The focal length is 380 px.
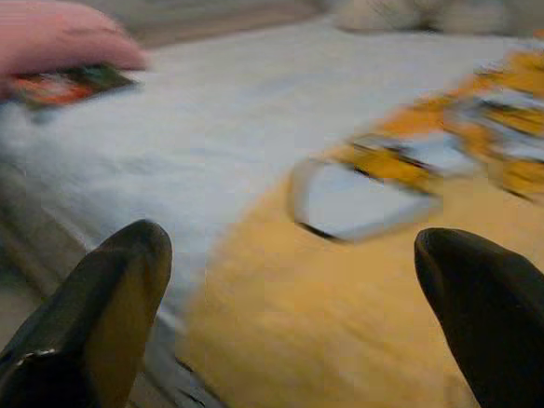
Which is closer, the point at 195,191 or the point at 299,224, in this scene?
the point at 299,224

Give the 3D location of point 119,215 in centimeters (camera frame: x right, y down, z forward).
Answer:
(-16.7, 1.3, 41.1)

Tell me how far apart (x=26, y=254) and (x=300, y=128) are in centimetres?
81.3

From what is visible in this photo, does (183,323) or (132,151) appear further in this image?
(132,151)

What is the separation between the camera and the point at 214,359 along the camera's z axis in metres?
0.280

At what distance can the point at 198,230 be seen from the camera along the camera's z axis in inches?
14.09

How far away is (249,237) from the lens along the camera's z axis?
13.14 inches

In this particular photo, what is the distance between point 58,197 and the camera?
48.5 cm

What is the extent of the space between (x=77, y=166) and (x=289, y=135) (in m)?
0.287

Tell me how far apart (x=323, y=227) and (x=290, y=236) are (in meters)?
0.030

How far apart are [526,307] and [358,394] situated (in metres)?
0.181

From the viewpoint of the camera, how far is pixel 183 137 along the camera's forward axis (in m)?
0.512

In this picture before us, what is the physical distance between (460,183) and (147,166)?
344 millimetres

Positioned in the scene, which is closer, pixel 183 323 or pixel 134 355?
pixel 134 355

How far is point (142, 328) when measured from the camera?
3.12 inches

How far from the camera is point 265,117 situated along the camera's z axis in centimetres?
56.0

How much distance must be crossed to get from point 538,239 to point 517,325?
0.263 meters

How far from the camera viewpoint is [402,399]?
0.690ft

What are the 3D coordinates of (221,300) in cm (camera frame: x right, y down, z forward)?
(-4.0, 7.7, 29.9)

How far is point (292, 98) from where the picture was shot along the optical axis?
2.075 ft

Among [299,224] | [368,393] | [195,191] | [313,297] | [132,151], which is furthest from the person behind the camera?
[132,151]

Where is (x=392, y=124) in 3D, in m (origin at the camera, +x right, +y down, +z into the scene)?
(0.159, -0.105, 0.501)

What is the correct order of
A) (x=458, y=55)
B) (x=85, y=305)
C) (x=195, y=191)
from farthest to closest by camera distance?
(x=458, y=55) → (x=195, y=191) → (x=85, y=305)
